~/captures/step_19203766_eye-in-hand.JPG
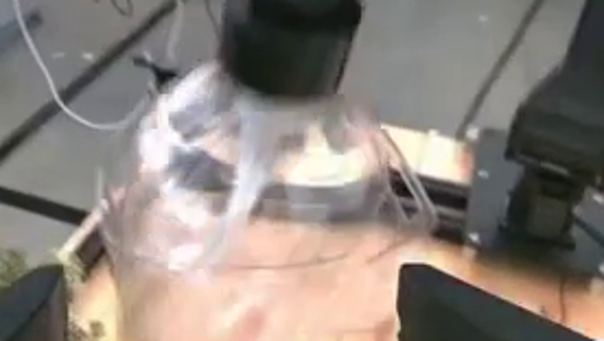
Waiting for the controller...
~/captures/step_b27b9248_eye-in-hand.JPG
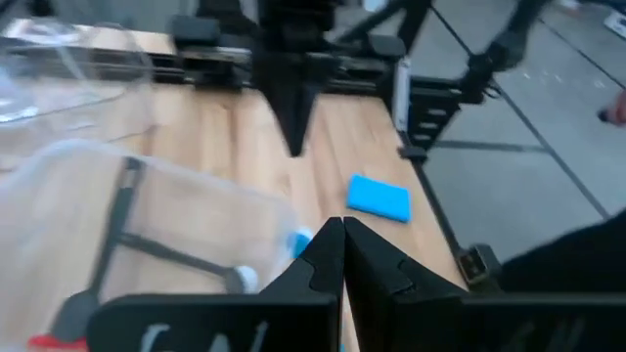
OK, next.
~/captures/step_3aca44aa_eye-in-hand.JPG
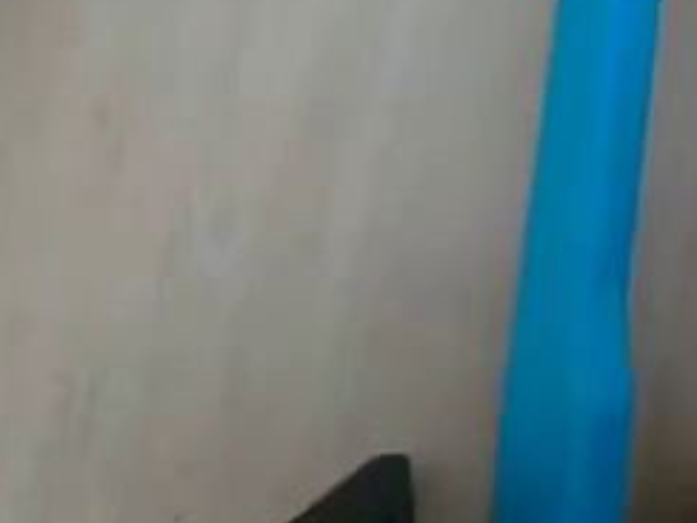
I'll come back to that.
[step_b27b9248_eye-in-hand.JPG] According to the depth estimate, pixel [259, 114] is 0.61 m from the camera.
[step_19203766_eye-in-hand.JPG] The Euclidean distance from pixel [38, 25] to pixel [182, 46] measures 0.67 m.
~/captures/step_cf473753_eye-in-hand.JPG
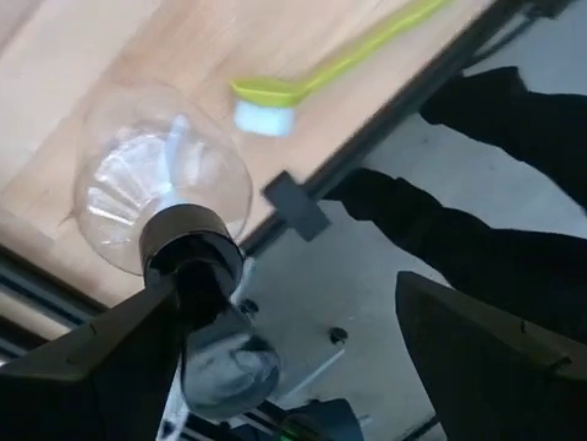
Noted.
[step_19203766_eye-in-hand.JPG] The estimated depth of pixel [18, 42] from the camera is 2.84 m.
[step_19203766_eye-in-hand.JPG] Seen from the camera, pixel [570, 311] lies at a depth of 0.64 m.
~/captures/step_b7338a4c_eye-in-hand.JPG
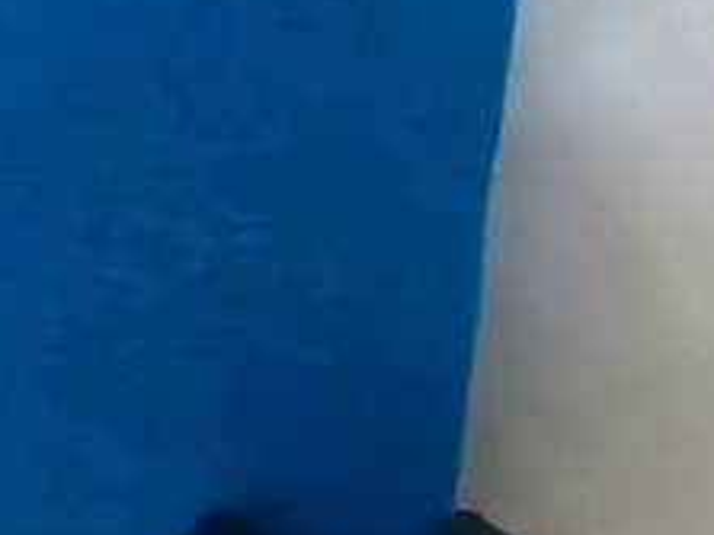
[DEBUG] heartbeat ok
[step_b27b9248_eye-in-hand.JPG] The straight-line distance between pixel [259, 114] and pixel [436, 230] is 0.38 m.
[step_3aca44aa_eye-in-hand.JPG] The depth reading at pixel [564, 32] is 0.10 m.
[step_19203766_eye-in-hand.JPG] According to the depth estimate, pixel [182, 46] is 2.95 m from the camera.
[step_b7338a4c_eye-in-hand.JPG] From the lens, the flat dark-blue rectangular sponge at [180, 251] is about 0.10 m away.
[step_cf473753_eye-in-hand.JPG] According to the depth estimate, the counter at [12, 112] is 0.23 m from the camera.
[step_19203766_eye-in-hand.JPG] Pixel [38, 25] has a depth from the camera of 2.99 m.
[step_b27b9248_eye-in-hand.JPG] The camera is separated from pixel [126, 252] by 0.40 m.
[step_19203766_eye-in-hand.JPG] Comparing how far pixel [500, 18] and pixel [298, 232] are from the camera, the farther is pixel [500, 18].
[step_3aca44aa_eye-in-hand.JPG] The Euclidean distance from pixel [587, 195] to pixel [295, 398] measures 0.04 m.
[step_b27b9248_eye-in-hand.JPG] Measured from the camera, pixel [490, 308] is 0.03 m away.
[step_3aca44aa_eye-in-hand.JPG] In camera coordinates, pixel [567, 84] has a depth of 0.10 m.
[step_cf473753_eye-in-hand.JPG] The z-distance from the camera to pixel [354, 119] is 0.30 m.
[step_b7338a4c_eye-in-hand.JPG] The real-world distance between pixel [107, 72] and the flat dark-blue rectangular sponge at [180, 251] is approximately 0.02 m.
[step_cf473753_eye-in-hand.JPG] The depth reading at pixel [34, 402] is 0.04 m.
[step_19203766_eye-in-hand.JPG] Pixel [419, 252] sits 0.68 m from the camera.
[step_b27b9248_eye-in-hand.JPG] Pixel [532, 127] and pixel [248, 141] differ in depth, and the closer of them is pixel [248, 141].
